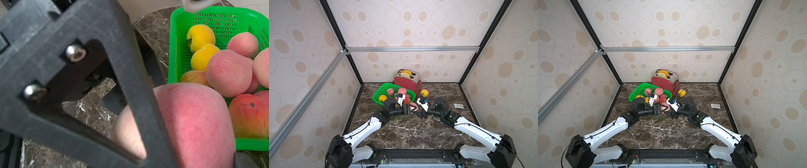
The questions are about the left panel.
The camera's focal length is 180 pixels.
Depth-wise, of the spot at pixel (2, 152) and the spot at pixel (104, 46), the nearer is the spot at pixel (104, 46).
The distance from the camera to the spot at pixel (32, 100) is 7.8 cm.
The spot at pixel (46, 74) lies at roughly 7.3 cm from the camera.
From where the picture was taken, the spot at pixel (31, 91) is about 7.4 cm away.
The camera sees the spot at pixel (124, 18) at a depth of 7.3 cm.
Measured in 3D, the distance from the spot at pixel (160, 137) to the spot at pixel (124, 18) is 4.7 cm.
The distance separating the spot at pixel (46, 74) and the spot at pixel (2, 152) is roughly 39.6 cm.
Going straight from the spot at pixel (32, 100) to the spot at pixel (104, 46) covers 3.4 cm.
